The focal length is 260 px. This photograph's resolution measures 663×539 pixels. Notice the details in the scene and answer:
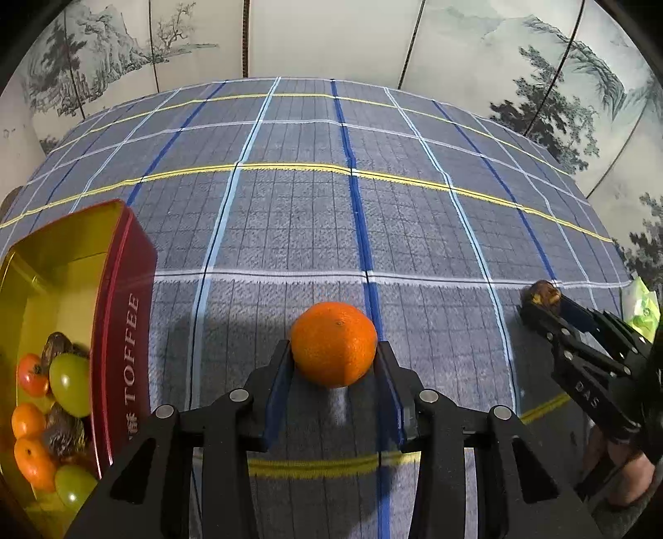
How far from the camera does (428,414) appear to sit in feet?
0.218

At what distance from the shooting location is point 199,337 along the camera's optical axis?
0.418 feet

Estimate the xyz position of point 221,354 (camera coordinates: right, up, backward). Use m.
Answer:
(-0.060, -0.040, -0.125)

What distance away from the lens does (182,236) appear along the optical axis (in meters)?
0.160

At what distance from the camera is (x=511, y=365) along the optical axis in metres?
0.140

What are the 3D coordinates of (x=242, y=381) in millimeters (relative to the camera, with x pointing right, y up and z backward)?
(-46, -53, -119)

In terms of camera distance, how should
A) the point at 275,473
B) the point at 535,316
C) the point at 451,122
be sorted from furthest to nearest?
the point at 451,122 > the point at 535,316 > the point at 275,473

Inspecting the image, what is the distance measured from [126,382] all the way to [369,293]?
0.484 feet

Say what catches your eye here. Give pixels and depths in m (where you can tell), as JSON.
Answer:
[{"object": "green packet", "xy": [642, 307]}, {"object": "painted folding screen", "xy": [331, 37]}, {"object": "orange mandarin", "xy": [333, 343], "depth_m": 0.097}, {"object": "red toffee tin", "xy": [124, 324], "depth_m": 0.097}, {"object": "blue plaid cloth", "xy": [314, 216], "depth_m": 0.182}, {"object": "brown fruit", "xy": [544, 293], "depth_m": 0.150}]

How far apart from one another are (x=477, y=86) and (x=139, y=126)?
2.984 ft

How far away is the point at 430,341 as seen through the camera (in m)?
0.144

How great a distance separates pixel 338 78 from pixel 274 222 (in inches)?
29.05

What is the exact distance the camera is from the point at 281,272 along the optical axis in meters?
0.155

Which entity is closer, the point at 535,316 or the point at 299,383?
the point at 299,383

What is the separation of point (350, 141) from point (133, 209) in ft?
0.745

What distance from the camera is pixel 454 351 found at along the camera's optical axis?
0.466ft

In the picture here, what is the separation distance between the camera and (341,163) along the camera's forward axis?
0.221 m

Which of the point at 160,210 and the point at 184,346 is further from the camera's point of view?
the point at 160,210
